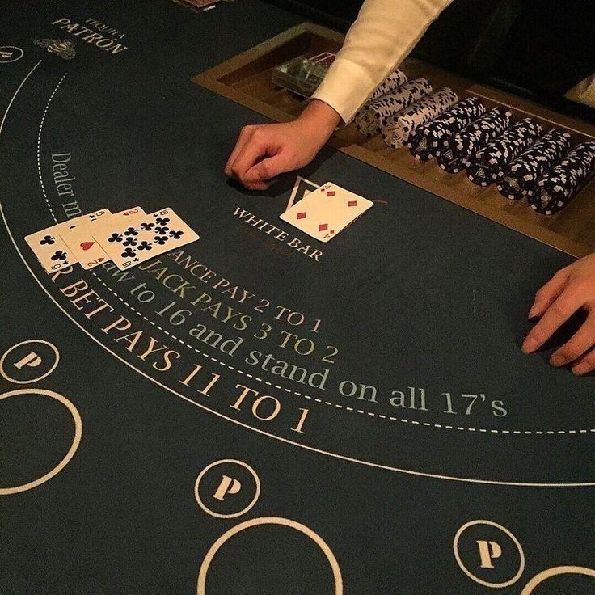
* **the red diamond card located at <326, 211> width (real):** 5.4 cm
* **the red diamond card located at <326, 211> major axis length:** 9.4 cm
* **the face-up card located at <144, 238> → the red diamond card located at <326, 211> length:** 19.4 cm
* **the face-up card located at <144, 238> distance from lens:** 90.1 cm
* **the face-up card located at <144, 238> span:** 9.0 cm
